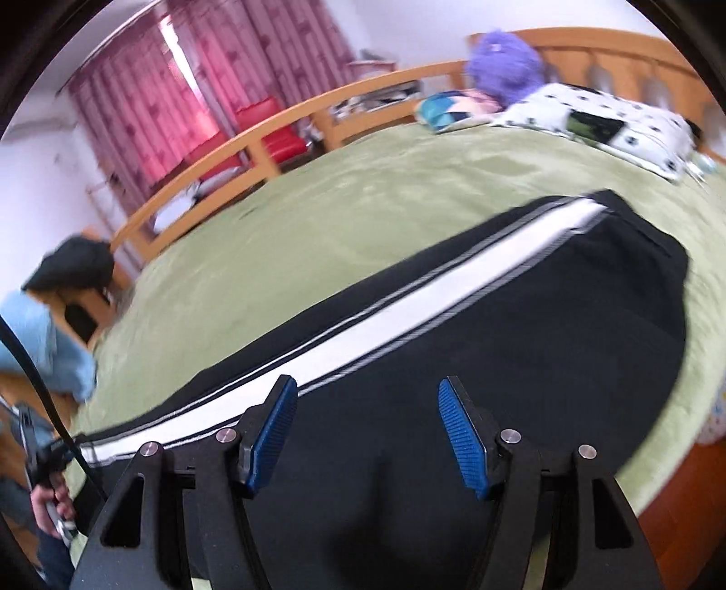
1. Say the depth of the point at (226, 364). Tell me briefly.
The point at (226, 364) is at a depth of 286 mm.
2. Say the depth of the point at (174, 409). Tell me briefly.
The point at (174, 409) is at a depth of 287 mm.
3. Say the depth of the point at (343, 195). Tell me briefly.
The point at (343, 195) is at a depth of 619 mm.
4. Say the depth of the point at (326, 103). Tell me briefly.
The point at (326, 103) is at a depth of 858 mm.
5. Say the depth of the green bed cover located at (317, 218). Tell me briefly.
The green bed cover located at (317, 218) is at a depth of 576 mm.
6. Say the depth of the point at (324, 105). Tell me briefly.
The point at (324, 105) is at a depth of 862 mm.
